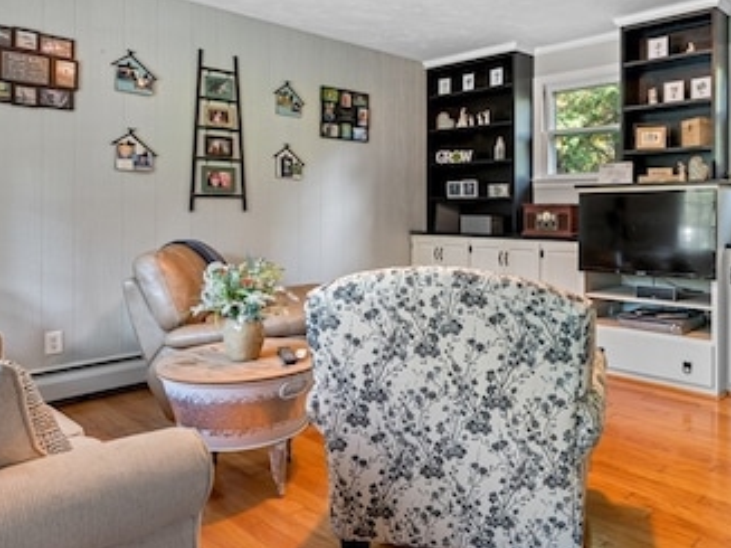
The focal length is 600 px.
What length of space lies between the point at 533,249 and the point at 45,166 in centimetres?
326

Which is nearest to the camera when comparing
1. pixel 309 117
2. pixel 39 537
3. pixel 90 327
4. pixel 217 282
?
pixel 39 537

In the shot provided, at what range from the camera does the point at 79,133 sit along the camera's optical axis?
3.91 meters

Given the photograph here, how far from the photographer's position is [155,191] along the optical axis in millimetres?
4209

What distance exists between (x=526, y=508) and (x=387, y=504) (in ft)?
1.39

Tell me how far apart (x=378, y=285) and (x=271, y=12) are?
3278 millimetres

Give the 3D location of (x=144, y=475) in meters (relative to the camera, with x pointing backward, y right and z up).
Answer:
(-1.23, -0.39, -0.36)

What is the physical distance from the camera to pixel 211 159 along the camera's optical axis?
4393 millimetres

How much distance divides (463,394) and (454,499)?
33cm

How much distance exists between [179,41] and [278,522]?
10.5 feet

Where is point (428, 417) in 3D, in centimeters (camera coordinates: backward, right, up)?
(-177, 20, -41)

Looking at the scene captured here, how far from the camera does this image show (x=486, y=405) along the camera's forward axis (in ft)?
5.55

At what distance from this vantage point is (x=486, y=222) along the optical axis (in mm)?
5260

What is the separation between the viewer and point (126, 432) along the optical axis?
340 centimetres

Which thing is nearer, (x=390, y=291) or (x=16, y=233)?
(x=390, y=291)

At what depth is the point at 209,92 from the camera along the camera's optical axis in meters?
4.32

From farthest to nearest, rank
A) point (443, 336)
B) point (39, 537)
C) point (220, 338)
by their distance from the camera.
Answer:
point (220, 338) → point (443, 336) → point (39, 537)

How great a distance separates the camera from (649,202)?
362 cm

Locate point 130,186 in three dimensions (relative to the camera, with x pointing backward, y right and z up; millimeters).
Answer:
(-4121, -1443, 585)

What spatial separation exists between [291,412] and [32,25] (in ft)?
9.14

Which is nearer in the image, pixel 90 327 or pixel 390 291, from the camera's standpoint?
pixel 390 291

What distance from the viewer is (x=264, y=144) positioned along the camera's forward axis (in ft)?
15.1

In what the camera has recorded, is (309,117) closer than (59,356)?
No
